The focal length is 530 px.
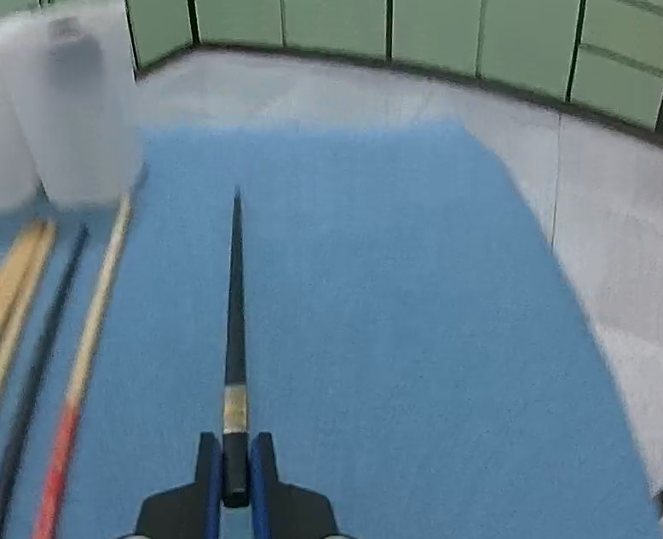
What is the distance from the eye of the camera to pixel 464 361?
9.02 inches

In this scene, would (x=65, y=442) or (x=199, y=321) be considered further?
(x=199, y=321)

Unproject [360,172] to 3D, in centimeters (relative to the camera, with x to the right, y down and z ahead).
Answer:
(2.1, -6.6, 35.6)

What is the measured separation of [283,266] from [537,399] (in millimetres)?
144

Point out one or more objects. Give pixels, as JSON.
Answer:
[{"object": "black chopstick", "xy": [234, 311]}]

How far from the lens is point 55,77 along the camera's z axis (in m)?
0.250

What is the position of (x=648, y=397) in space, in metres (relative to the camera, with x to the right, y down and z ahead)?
(0.624, 0.219, 0.854)

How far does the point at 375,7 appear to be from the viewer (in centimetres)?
192.3

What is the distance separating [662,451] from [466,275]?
0.783 metres

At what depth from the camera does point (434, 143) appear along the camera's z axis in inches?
15.71

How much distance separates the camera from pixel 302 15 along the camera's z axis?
2.064 metres

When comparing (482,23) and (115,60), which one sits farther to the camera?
(482,23)

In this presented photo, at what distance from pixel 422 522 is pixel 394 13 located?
2071mm

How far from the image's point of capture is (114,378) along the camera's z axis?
21.1cm

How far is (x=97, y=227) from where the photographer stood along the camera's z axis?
0.981 feet

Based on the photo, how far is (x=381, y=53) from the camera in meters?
2.043

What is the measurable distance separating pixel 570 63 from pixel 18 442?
2062 millimetres

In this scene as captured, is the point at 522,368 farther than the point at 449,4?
No
